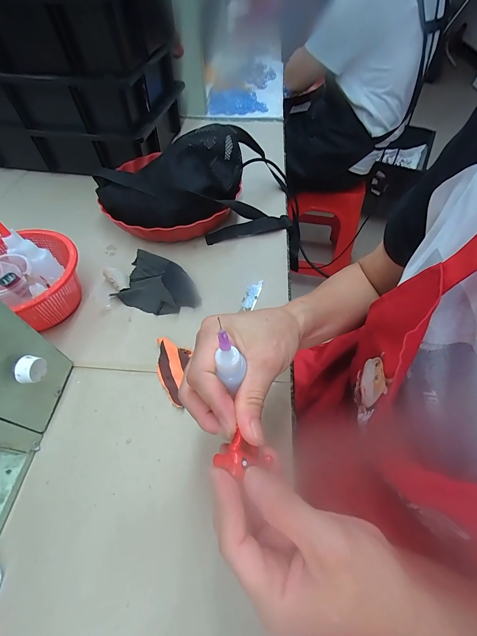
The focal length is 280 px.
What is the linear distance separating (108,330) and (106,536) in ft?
0.760

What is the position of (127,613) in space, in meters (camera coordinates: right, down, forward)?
(-0.090, 0.241, 0.229)

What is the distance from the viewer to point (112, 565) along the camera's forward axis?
24.6 centimetres

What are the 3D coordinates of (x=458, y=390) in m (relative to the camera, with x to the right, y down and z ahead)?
(0.154, 0.051, 0.197)

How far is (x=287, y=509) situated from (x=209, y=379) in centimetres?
8.5

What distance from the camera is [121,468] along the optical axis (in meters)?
0.290

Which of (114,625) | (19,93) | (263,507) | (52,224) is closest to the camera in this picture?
(263,507)

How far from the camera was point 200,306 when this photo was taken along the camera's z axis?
409 millimetres

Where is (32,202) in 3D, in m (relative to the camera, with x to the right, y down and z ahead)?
(-0.464, -0.260, 0.634)

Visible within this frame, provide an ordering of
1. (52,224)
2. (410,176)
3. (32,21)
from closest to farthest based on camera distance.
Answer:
1. (32,21)
2. (52,224)
3. (410,176)

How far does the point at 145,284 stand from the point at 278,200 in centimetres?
32.0

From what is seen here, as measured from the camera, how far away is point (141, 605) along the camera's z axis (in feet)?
0.757

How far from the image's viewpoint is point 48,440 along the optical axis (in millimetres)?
303

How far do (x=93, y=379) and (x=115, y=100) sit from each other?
471 mm

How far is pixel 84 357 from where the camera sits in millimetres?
357

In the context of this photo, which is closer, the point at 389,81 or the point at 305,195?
the point at 389,81

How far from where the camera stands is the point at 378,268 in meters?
0.336

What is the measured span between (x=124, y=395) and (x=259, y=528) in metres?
0.214

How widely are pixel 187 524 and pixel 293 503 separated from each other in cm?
14.9

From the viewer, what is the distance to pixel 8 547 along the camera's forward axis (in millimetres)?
250

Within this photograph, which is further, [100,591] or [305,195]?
[305,195]

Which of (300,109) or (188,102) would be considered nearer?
(188,102)

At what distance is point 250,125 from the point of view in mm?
743
